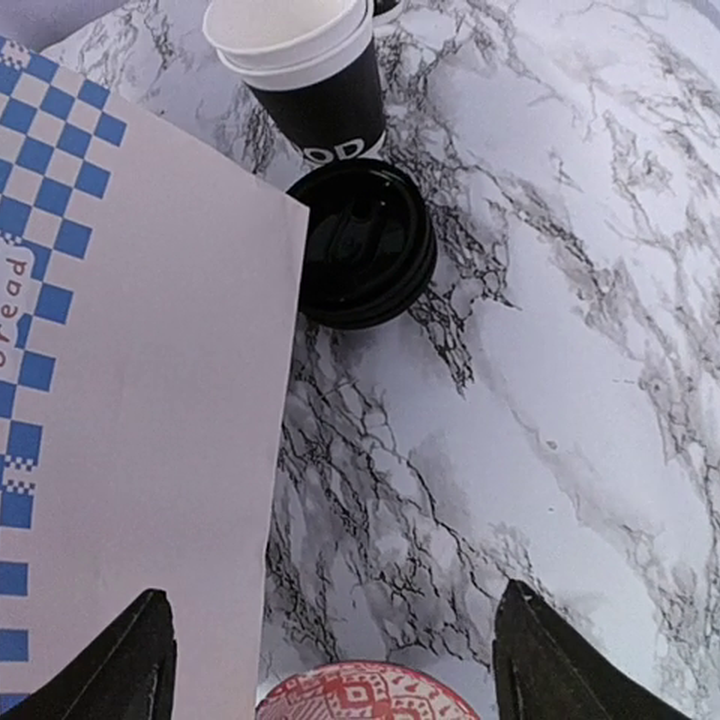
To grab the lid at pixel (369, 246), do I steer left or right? right
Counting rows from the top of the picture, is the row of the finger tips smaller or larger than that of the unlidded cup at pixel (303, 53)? larger
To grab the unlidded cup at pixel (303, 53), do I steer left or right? left
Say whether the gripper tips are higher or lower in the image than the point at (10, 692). higher
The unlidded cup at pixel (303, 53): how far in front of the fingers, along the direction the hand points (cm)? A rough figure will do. 19 cm
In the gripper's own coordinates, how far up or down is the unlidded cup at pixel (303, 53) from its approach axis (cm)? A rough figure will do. up: 12 cm
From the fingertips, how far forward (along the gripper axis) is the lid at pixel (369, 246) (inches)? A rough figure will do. 8 in
